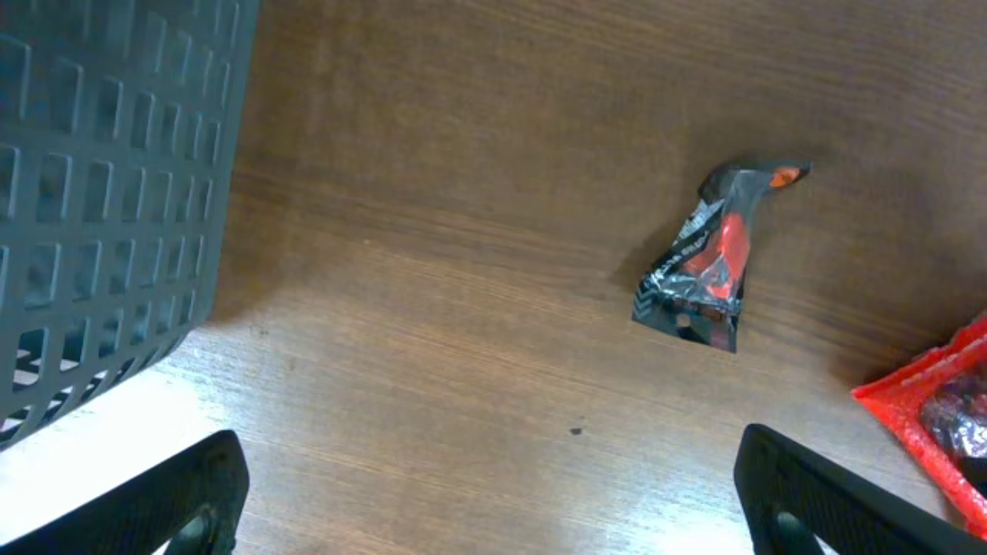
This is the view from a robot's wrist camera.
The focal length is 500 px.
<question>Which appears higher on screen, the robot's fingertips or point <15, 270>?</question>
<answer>Point <15, 270></answer>
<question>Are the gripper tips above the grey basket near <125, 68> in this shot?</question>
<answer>No</answer>
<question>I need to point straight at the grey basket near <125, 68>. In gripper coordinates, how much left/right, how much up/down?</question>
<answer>Left: 16.7cm, then up: 5.9cm</answer>
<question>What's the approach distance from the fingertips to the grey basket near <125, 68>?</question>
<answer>17.3cm</answer>
